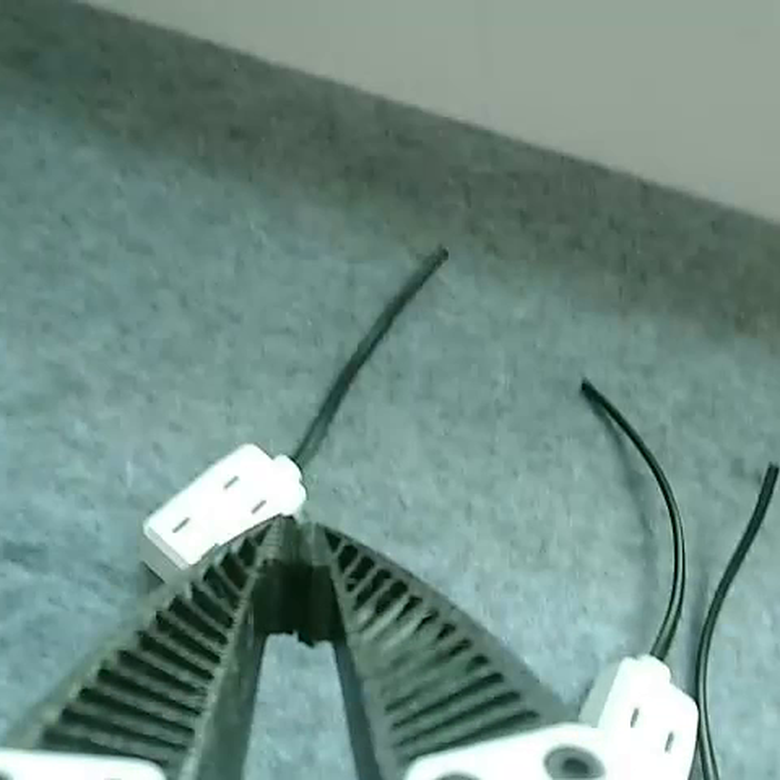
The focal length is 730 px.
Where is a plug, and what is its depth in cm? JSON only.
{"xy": [249, 488], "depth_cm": 23.6}
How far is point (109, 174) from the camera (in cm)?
32.6
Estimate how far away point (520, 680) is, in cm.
8.9
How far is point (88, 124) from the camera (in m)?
0.34
